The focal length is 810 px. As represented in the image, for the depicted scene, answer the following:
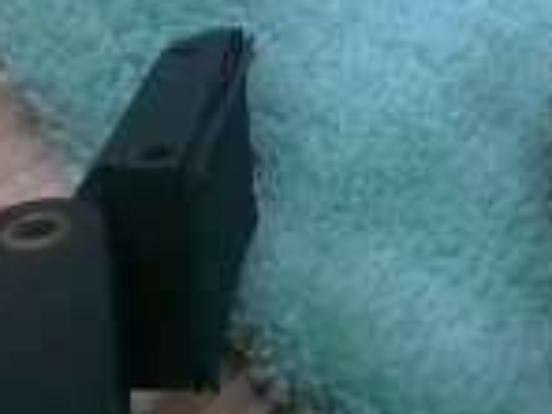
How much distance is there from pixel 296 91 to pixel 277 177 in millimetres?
11

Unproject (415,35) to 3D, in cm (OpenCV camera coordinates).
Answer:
(1.8, -2.2, 10.3)

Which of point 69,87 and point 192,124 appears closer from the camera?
point 192,124

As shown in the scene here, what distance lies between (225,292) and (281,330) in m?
0.012

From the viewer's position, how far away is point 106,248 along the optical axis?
70mm

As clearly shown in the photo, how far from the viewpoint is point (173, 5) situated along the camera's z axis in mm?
103

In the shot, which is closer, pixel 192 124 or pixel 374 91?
pixel 192 124

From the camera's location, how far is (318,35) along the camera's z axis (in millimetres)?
103

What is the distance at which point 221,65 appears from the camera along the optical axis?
0.089 meters

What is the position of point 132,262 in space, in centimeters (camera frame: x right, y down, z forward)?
(-1.3, 0.5, 7.5)

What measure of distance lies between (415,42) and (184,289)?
0.048 meters

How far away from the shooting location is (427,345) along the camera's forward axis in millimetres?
91

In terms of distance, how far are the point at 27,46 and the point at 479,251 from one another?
61 millimetres

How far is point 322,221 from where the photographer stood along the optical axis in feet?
0.318

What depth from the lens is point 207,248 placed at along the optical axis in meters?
0.077

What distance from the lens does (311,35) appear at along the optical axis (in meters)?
0.103

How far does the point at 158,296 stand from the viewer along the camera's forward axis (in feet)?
0.248

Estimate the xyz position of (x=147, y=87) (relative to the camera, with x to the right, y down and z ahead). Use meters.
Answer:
(-0.013, -0.013, 0.085)

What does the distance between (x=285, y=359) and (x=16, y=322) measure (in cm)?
3.7
